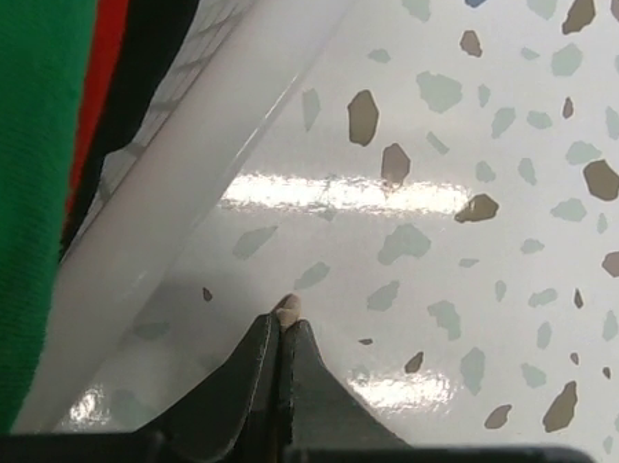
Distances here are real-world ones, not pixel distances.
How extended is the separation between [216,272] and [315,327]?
43 millimetres

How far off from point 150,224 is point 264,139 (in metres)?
0.112

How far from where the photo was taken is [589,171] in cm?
22.8

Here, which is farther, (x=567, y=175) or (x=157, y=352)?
(x=567, y=175)

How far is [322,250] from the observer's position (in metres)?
0.203

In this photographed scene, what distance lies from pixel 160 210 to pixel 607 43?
21.8 cm

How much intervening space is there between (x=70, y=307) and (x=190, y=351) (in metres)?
0.116

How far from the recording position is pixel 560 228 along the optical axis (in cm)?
22.7

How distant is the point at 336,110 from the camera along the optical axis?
0.655ft

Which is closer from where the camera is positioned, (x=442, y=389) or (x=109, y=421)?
(x=109, y=421)

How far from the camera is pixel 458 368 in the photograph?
22.1cm

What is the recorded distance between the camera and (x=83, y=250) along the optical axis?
0.281ft

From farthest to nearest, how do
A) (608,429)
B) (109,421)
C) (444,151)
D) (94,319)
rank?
(608,429), (444,151), (109,421), (94,319)

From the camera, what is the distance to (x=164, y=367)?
0.630 ft

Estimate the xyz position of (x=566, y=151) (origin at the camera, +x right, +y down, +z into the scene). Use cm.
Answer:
(10.8, -3.4, 22.5)

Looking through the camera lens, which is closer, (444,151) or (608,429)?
(444,151)

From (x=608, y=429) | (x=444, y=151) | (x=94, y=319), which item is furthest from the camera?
(x=608, y=429)

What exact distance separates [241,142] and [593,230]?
0.645 feet

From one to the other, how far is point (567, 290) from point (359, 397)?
0.102m

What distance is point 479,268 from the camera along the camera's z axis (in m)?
0.219

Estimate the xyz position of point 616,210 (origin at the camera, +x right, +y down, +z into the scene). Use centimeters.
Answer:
(13.5, -0.9, 23.4)

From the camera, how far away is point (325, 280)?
204 mm

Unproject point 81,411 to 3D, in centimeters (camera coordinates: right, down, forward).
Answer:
(-8.0, 6.4, 18.7)
